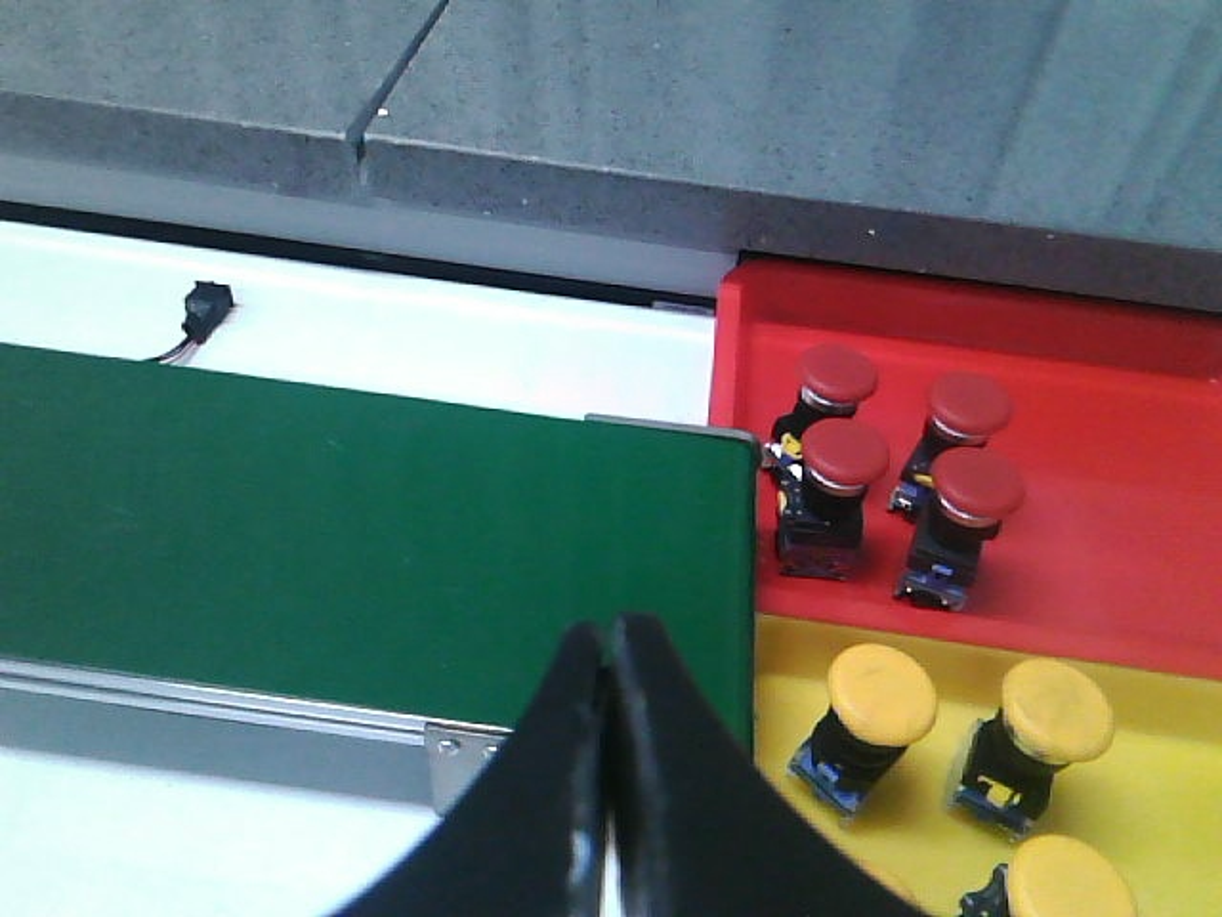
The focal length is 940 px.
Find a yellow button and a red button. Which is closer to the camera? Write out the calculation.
Yellow button: pixel (884, 698), depth: about 32.5 cm
Red button: pixel (842, 449), depth: about 40.2 cm
Comparison: 32.5 < 40.2
Closer: yellow button
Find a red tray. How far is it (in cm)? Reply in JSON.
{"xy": [1104, 568], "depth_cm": 46.1}
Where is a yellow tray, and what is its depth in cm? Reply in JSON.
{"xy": [1142, 803], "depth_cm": 38.1}
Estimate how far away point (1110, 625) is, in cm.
43.7
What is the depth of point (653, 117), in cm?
56.1
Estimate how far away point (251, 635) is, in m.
0.333
